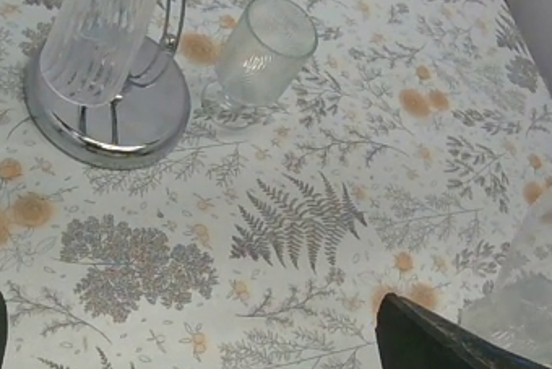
1. At what distance from the camera does the floral cloth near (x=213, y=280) appear, in millimetres? A rough figure will do. Reply in plain English.
532 mm.
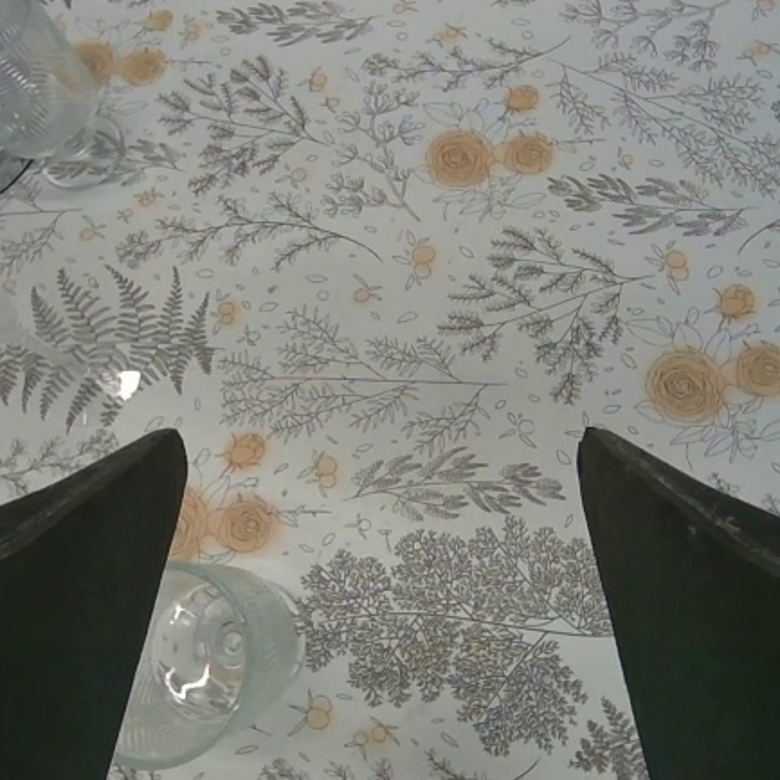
2. At what distance from the camera does the floral cloth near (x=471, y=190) appear, in millimetres? A rough figure will do. Reply in plain English.
413 mm.
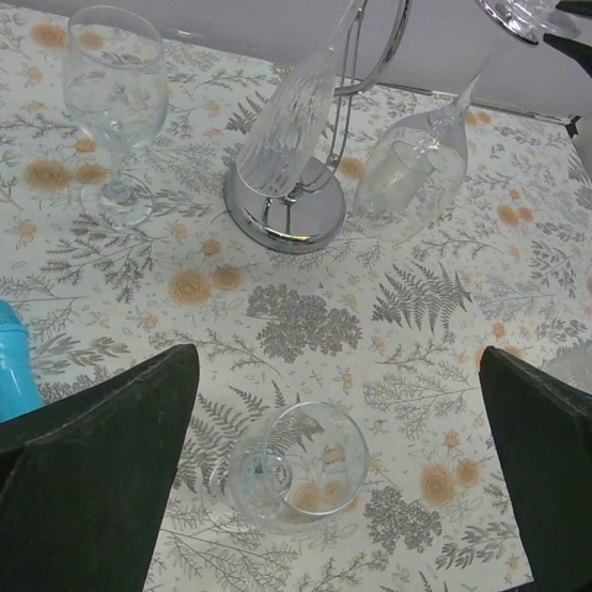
3. At what distance from the camera does the floral cloth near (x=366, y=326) appear, in millimetres? A rough figure will do. Reply in plain English.
554 mm.
